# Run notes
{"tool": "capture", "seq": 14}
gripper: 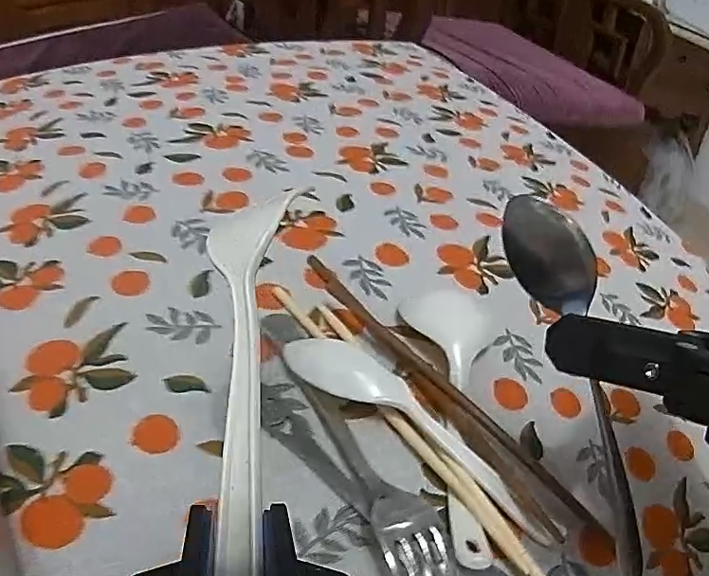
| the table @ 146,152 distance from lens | 42.0 centimeters |
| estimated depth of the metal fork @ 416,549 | 20.5 centimeters |
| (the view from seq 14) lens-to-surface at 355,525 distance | 22.1 centimeters |
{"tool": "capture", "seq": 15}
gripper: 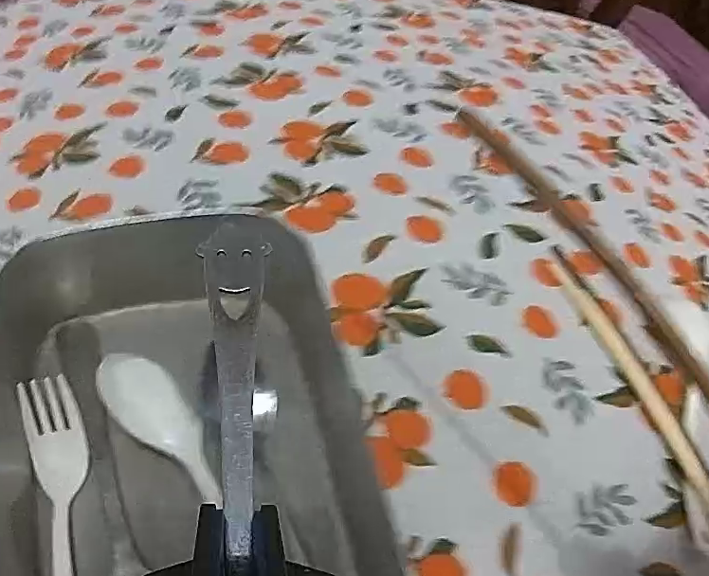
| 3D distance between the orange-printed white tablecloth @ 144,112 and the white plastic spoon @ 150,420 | 23.8 centimeters |
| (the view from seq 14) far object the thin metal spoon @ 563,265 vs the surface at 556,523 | the surface at 556,523 |
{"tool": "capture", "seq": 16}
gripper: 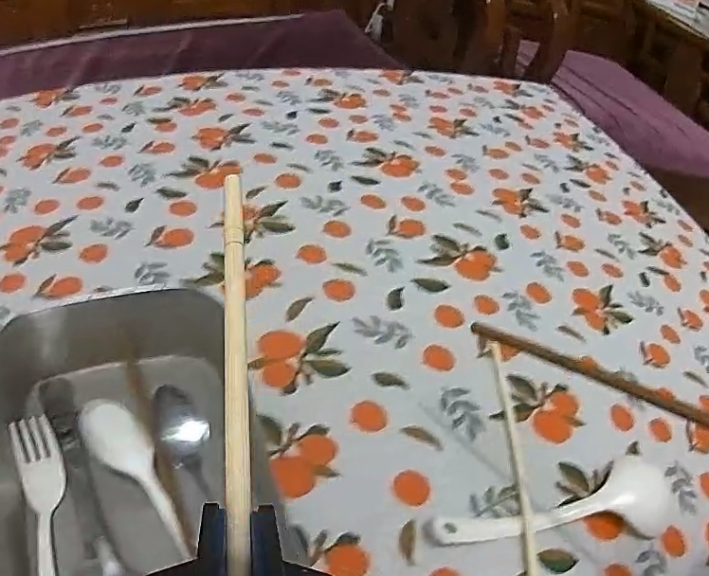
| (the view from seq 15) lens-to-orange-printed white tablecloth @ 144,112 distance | 36.1 centimeters |
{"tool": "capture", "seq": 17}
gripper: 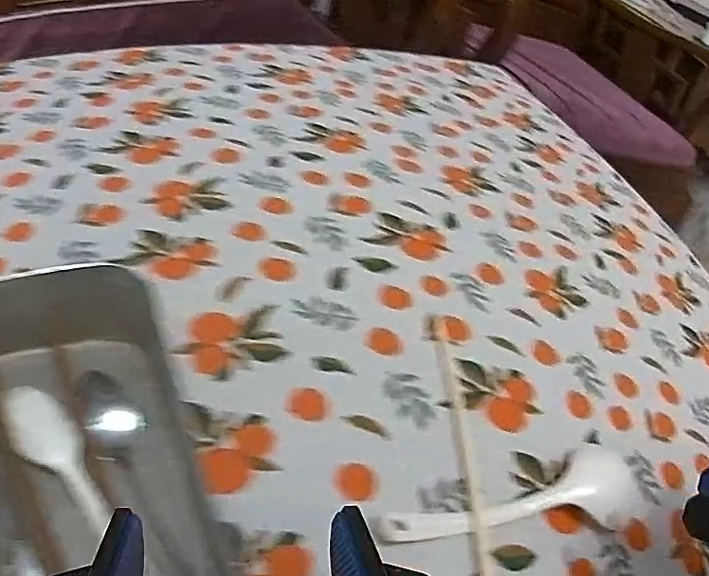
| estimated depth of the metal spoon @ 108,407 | 24.5 centimeters |
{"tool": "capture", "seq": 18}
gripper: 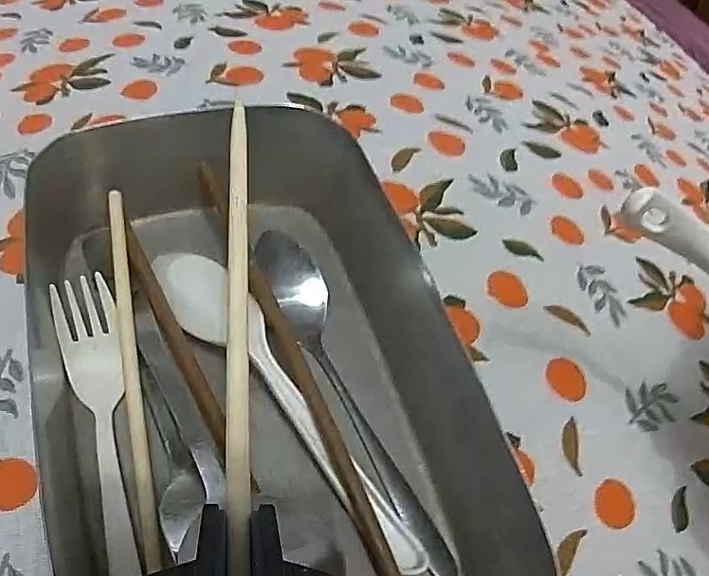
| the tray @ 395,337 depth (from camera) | 21.4 centimeters |
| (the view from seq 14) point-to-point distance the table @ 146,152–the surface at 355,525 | 32.5 centimeters |
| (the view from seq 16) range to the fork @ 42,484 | 24.6 centimeters |
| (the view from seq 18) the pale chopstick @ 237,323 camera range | 15.2 centimeters |
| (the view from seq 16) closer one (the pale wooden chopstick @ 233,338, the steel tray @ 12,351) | the pale wooden chopstick |
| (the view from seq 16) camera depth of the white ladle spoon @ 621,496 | 29.3 centimeters |
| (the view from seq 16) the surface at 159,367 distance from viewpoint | 31.7 centimeters |
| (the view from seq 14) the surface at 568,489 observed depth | 25.2 centimeters |
